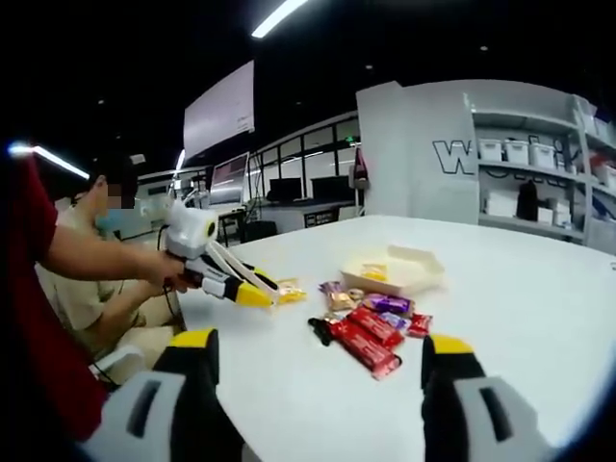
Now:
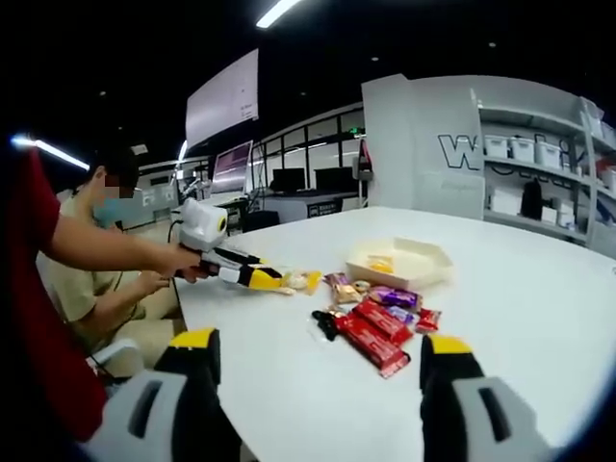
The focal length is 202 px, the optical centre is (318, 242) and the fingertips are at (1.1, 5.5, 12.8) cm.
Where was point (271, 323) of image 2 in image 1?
[268, 331]
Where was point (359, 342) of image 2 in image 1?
[353, 346]
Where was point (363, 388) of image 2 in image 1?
[357, 390]
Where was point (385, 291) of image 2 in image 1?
[378, 298]
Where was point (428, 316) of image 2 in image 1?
[420, 320]
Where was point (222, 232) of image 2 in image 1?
[212, 238]
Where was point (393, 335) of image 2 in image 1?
[385, 339]
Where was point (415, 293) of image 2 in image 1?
[407, 299]
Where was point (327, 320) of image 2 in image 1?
[322, 327]
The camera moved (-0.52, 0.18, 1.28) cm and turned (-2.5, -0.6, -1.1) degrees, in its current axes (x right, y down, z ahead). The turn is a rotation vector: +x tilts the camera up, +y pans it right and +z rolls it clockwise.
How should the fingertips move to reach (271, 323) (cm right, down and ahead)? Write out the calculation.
Same point in image 1: (268, 331)
Lens distortion: small
Corrected for the turn = (268, 331) rotated by (2.5, 0.6, 1.1) degrees = (270, 320)
Parallax in y = 320 - 323 = -3 px, too small to triangulate
Depth by eye ≈ 24.4 cm
Right of the camera ≈ -6.2 cm
Down from the camera ≈ 10.6 cm
Offset = (right, down, depth) - fingertips = (-6.2, 10.6, 24.4) - (1.1, 5.5, 12.8) = (-7.3, 5.1, 11.6) cm
Would the fingertips close on that exact spot? no
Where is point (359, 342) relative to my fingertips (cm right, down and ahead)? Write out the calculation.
Same point in image 1: (353, 346)
Lens distortion: small
Corrected for the turn = (353, 346) rotated by (2.5, 0.6, 1.1) degrees = (353, 336)
Parallax in x = 353 - 359 = -6 px, too small to triangulate
Depth by eye ≈ 19.2 cm
Right of the camera ≈ 4.3 cm
Down from the camera ≈ 10.5 cm
Offset = (right, down, depth) - fingertips = (4.3, 10.5, 19.2) - (1.1, 5.5, 12.8) = (3.2, 5.0, 6.4) cm
Would the fingertips close on that exact spot? no
